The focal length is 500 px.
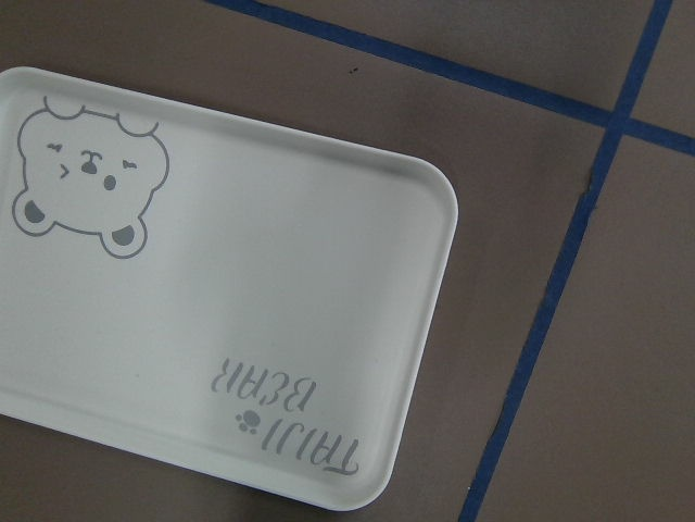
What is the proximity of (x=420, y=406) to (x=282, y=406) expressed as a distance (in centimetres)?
8.7

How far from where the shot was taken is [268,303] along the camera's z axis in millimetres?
317

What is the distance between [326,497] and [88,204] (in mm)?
240

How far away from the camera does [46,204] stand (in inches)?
12.81

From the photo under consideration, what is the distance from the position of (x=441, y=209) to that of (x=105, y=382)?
24.3 centimetres

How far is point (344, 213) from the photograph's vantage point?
0.310 meters

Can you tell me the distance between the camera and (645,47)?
0.291 m

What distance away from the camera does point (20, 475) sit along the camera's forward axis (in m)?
0.340

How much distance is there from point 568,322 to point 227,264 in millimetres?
213

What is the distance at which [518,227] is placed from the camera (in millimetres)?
303

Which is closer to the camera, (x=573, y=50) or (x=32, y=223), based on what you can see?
(x=573, y=50)

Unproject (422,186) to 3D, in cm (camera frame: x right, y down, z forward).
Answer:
(4.5, -4.4, 30.3)

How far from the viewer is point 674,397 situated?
30.1cm

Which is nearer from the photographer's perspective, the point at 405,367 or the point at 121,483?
the point at 405,367

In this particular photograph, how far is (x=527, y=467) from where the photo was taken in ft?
1.021

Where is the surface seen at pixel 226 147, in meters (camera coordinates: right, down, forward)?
(-0.076, -0.070, 0.313)

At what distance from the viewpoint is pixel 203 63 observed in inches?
12.31

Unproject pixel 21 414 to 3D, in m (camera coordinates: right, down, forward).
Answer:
(-0.215, 0.102, 0.328)

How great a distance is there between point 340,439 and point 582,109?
0.818 ft

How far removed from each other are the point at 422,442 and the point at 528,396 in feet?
0.233

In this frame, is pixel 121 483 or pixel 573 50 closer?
pixel 573 50
